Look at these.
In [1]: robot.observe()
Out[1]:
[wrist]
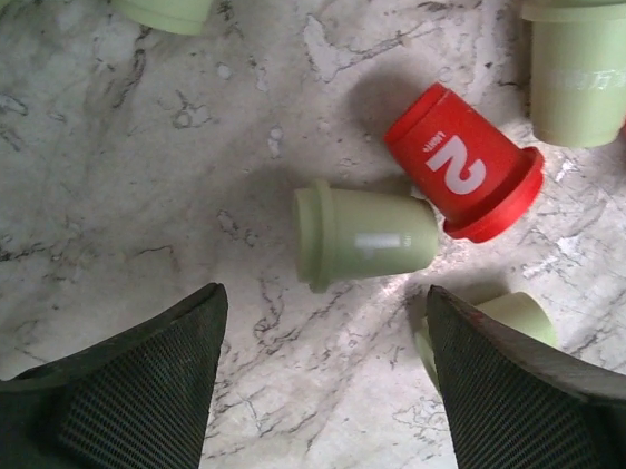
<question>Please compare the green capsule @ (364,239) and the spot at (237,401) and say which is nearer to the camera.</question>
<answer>The green capsule @ (364,239)</answer>
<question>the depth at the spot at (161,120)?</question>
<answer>14.5 cm</answer>
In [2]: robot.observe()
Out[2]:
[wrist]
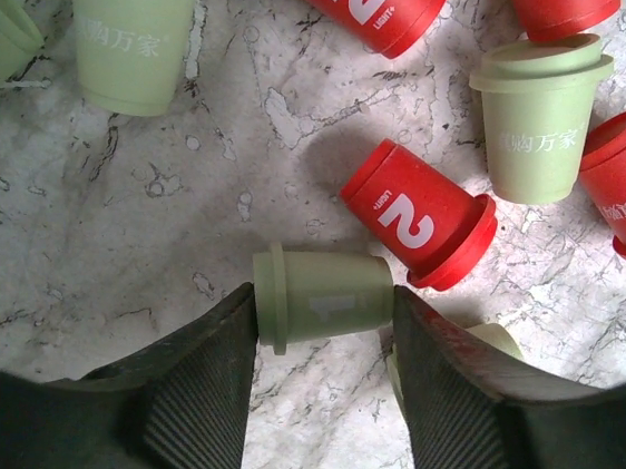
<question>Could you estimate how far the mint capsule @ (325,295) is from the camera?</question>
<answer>13.2 cm</answer>
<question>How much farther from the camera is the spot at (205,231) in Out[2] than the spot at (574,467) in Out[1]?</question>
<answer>9.7 cm</answer>
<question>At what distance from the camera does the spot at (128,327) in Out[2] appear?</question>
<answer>16.8 cm</answer>
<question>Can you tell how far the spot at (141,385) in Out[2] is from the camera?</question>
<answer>6.7 cm</answer>
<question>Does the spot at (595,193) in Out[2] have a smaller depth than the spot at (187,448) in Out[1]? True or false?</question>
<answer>False</answer>
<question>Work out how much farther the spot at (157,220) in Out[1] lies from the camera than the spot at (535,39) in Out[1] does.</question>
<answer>3.8 cm</answer>
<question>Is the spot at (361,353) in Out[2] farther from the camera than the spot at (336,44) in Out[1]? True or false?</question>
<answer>True</answer>
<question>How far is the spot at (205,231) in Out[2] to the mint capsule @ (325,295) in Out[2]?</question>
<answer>5.2 cm</answer>
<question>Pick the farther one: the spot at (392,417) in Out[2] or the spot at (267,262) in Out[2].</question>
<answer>The spot at (392,417) in Out[2]</answer>
